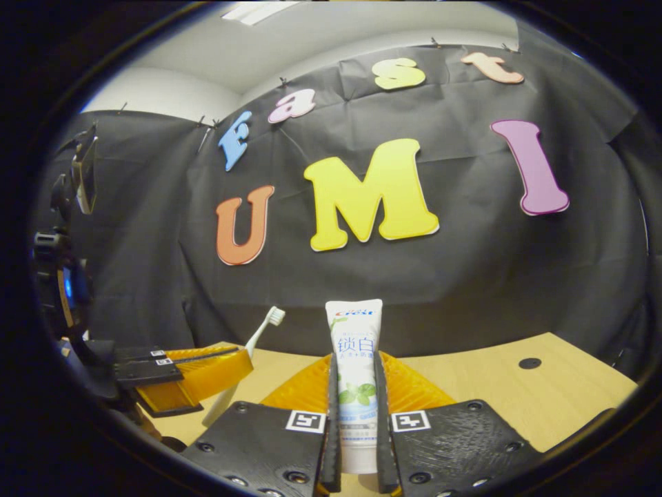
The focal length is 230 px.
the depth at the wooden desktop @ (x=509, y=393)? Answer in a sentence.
Along the camera's viewing axis, the wooden desktop @ (x=509, y=393) is 0.192 metres out.
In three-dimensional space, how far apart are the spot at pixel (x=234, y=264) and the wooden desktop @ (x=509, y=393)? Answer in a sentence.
Taking depth into account, the spot at pixel (x=234, y=264) and the wooden desktop @ (x=509, y=393) are 0.908 metres apart.
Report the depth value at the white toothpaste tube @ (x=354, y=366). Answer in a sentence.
The distance between the lens and the white toothpaste tube @ (x=354, y=366) is 0.105 metres.
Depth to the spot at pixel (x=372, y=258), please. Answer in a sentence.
The spot at pixel (x=372, y=258) appears at a camera distance of 0.542 metres.
